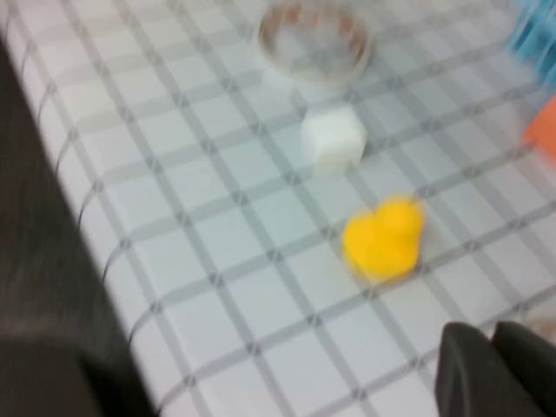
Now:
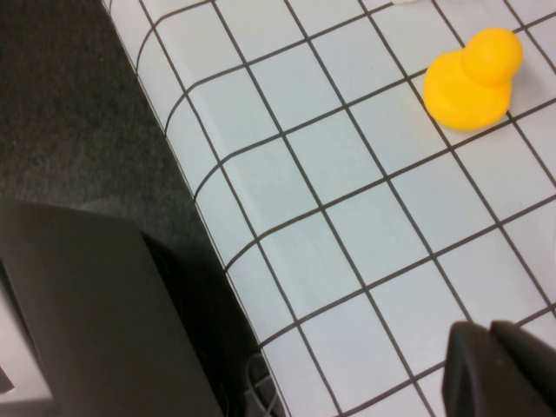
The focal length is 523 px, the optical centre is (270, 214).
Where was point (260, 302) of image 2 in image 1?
out of view
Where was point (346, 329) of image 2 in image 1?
out of view
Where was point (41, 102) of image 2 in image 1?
out of view
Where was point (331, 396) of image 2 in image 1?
out of view
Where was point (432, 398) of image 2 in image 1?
out of view
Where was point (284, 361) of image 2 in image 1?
out of view
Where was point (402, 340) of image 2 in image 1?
out of view
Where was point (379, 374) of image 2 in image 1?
out of view
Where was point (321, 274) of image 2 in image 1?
out of view
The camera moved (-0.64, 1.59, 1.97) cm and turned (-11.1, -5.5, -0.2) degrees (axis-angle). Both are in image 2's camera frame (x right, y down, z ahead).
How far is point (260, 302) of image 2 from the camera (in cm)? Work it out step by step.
In image 1: out of view, so can't triangulate
Estimated depth ~ 31.0 cm
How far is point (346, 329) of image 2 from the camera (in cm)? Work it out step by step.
In image 1: out of view, so can't triangulate
Estimated depth ~ 29.8 cm
